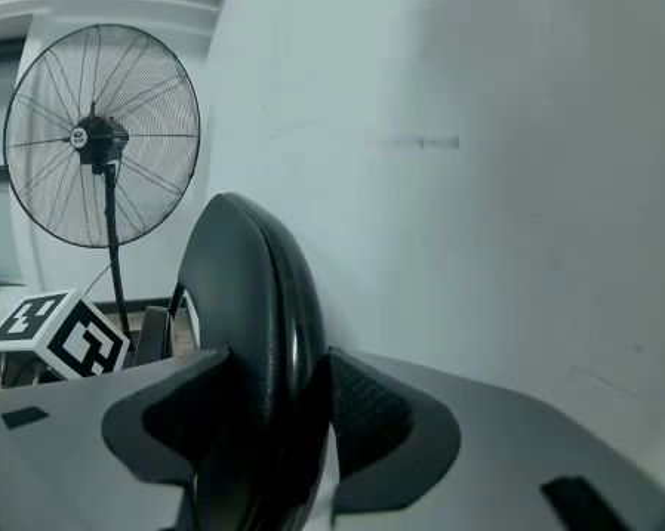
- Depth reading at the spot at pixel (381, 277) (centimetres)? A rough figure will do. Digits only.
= 18
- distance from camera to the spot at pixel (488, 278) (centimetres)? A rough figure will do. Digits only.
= 12
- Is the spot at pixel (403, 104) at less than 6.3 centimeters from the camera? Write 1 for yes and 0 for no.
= 0
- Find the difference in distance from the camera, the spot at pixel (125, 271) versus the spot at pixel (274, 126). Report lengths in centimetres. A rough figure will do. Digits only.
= 70
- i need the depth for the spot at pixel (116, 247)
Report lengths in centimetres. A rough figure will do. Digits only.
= 63
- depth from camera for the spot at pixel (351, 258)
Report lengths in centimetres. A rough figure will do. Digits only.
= 20
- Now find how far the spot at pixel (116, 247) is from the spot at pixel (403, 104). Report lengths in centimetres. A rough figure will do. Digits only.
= 103
